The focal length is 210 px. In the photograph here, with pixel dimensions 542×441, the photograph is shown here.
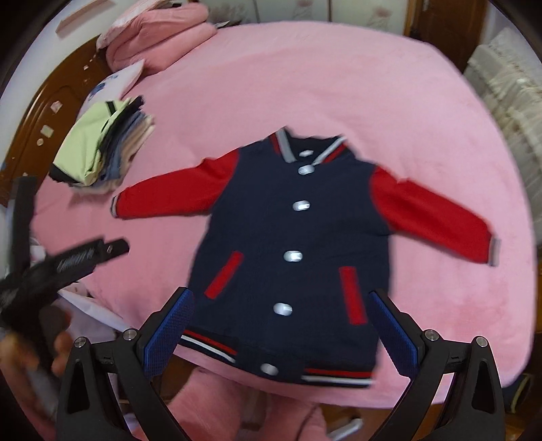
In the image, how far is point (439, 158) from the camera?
0.424 m

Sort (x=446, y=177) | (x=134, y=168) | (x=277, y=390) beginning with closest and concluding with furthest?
(x=277, y=390)
(x=446, y=177)
(x=134, y=168)

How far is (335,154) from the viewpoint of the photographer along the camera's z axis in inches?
16.63

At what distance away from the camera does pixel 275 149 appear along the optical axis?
0.443 meters

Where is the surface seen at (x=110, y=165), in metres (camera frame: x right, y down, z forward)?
(-0.536, -0.212, 0.505)

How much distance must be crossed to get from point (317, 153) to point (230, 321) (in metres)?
0.380

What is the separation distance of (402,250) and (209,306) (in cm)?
38.6

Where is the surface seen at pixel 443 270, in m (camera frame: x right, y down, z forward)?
(0.372, 0.089, 0.332)

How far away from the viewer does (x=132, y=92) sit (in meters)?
0.878

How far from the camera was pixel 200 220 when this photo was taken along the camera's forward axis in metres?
0.436

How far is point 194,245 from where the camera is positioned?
1.342 ft

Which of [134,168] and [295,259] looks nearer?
[295,259]

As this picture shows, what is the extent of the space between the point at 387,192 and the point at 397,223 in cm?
6.8

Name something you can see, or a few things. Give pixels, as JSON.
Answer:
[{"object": "pink bed", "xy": [338, 84]}, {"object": "small pillow", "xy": [115, 81]}, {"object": "navy varsity jacket", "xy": [294, 244]}]

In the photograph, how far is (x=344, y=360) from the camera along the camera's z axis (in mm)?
290

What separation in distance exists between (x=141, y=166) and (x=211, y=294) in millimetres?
498

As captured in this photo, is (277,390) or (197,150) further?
(197,150)

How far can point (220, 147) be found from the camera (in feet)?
1.664
